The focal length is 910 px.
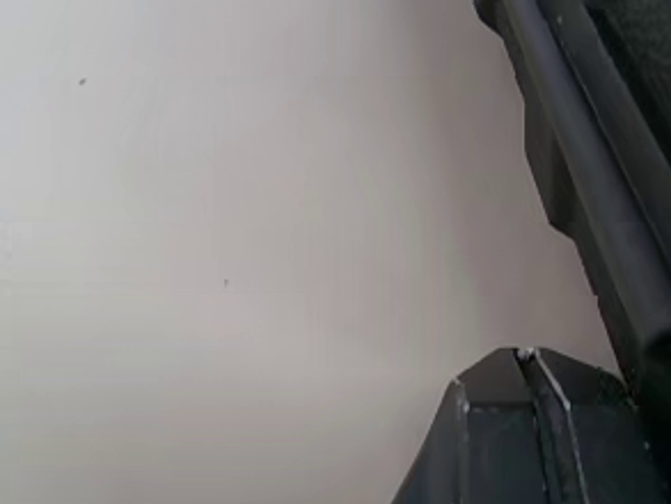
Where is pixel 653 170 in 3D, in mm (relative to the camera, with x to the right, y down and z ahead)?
(26, -7, 71)

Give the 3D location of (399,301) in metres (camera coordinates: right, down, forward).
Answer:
(0.008, 0.006, 0.109)

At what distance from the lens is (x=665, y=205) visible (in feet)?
0.226

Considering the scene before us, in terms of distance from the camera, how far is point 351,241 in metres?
0.117

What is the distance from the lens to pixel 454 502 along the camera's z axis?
0.064 meters

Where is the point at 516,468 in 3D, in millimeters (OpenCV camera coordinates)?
(13, 16, 64)

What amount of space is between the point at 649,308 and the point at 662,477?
0.043 feet

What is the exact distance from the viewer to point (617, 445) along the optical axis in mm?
65

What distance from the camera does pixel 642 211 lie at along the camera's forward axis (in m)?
0.072

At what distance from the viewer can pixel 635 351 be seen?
71mm

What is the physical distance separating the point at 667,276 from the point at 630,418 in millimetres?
12

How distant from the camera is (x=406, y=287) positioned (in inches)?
4.34

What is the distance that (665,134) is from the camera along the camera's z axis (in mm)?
71

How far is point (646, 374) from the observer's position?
0.069m

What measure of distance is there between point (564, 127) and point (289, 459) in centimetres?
4.5
